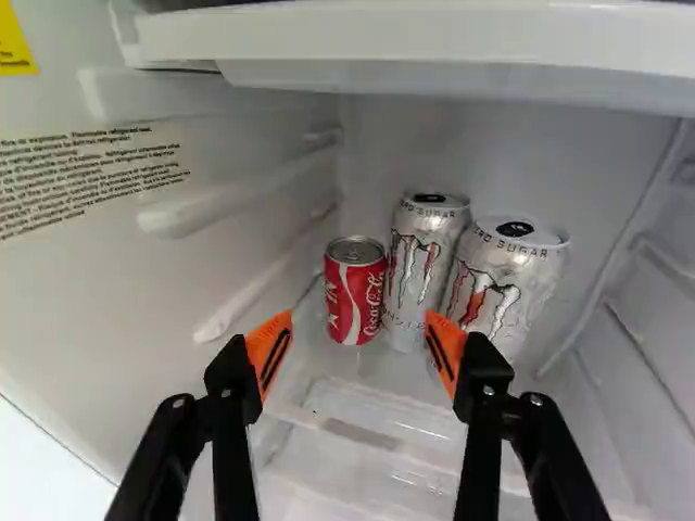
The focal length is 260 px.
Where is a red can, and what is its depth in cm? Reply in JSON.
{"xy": [353, 259], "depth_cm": 22.2}
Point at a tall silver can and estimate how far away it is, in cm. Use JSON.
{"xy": [430, 219], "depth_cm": 18.9}
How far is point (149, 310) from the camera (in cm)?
14.0
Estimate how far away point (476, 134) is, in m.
0.298
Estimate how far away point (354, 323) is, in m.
0.247
